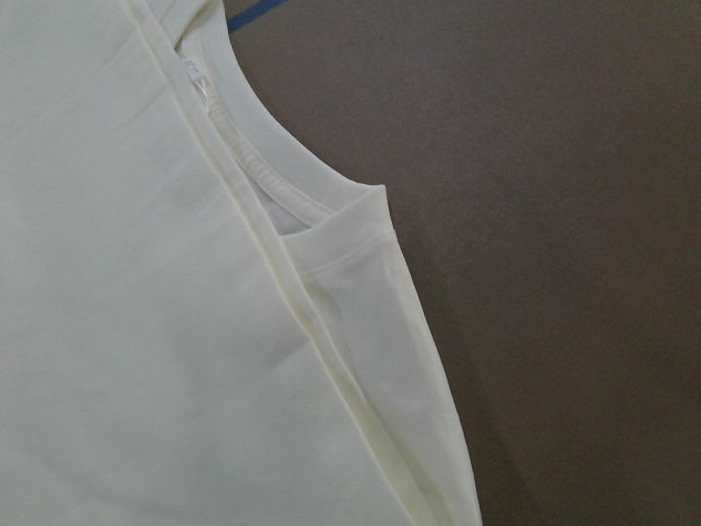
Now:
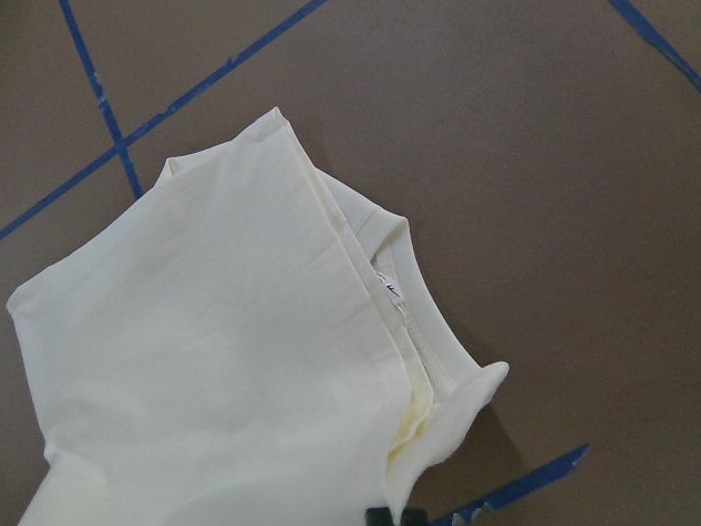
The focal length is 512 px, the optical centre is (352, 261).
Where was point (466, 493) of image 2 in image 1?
out of view
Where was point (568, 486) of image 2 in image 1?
out of view
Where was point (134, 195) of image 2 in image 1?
out of view
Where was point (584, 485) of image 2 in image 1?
out of view
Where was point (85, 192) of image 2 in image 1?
out of view
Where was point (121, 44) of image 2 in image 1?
out of view
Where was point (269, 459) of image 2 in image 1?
out of view
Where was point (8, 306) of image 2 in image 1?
out of view
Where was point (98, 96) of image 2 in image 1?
out of view
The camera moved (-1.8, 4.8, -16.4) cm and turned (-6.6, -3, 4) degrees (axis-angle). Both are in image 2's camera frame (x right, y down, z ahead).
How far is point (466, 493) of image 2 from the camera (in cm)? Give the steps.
In image 1: out of view, so can't triangulate
Depth: about 31.7 cm
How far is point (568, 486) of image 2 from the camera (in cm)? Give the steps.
In image 1: out of view, so can't triangulate
Depth: about 30.0 cm
